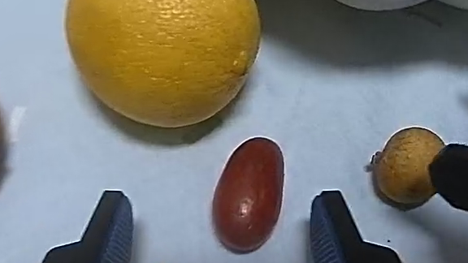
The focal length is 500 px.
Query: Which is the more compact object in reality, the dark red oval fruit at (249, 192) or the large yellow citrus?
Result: the dark red oval fruit
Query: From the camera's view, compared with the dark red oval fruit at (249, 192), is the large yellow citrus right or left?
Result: left
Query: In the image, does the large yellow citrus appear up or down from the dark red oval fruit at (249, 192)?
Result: up
